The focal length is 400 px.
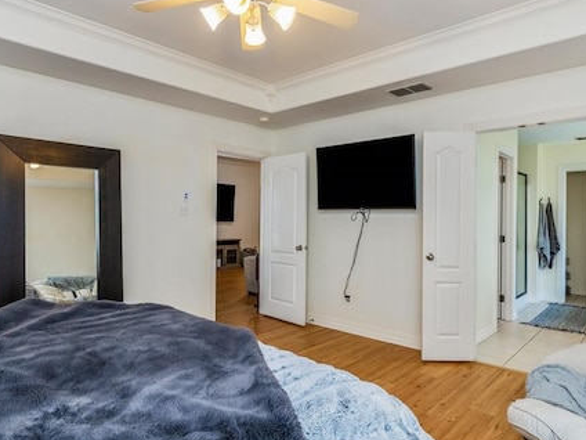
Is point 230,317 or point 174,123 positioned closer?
point 174,123

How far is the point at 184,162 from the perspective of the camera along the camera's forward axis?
4.14m

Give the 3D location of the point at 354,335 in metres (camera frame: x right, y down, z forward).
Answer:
(0.67, 1.24, 4.22)

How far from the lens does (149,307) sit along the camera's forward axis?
7.38 ft

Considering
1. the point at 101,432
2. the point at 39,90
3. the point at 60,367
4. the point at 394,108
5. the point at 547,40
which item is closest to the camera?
the point at 101,432

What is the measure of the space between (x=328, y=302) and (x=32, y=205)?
2.98 metres

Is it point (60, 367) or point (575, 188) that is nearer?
point (60, 367)

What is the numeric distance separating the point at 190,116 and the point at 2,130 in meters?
1.62

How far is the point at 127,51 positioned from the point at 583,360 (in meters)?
3.79

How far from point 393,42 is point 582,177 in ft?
17.7

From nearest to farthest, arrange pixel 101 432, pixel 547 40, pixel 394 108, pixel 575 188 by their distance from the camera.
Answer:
pixel 101 432 → pixel 547 40 → pixel 394 108 → pixel 575 188

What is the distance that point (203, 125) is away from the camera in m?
4.32

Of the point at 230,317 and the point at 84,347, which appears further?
the point at 230,317

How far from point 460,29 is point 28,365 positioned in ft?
10.4

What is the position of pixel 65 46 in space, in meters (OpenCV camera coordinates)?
(-1.59, -1.22, 2.88)

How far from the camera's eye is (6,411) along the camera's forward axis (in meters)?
1.11

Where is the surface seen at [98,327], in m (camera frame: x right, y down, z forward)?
(-0.90, 0.50, 1.91)

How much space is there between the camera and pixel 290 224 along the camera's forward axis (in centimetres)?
466

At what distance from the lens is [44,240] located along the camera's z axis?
323cm

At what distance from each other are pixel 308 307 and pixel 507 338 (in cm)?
219

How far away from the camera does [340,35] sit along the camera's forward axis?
118 inches

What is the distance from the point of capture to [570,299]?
580cm

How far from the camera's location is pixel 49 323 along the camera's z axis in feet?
6.38
